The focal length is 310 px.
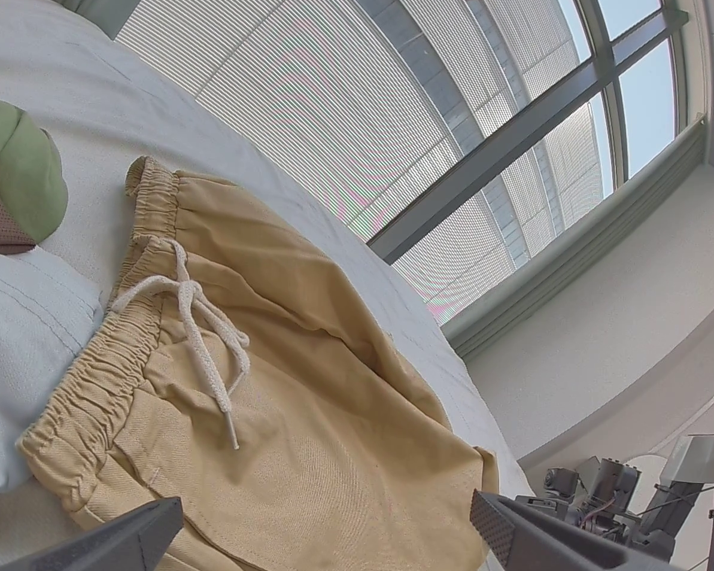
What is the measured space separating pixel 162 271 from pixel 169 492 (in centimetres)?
12.7

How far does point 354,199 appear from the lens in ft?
4.39

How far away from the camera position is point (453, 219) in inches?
60.31

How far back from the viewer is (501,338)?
77.02 inches

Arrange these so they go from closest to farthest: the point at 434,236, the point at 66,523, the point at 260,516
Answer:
the point at 66,523 → the point at 260,516 → the point at 434,236

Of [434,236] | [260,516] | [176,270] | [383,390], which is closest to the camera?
[260,516]

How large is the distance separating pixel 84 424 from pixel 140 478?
1.20 inches

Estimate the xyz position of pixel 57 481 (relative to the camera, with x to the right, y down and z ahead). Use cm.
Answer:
(-9.1, 5.6, 5.5)

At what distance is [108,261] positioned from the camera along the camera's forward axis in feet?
0.54

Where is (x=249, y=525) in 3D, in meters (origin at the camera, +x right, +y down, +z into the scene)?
(-0.051, 0.117, 0.117)

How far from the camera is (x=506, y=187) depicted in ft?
4.96

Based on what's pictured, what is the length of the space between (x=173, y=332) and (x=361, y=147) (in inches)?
47.83

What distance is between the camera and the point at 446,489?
11.03 inches

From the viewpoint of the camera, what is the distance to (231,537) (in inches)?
4.07

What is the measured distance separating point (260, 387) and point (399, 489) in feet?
0.55

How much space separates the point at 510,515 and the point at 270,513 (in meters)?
0.13

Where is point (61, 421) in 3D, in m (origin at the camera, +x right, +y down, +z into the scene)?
(-0.097, 0.041, 0.067)

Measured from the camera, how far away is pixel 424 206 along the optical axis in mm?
1429

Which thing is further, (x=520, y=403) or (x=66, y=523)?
(x=520, y=403)

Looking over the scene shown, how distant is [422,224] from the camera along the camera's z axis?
141.4 centimetres

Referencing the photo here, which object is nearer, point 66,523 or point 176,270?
point 66,523

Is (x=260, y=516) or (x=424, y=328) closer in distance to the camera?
(x=260, y=516)

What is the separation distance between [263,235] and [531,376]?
201.6 centimetres
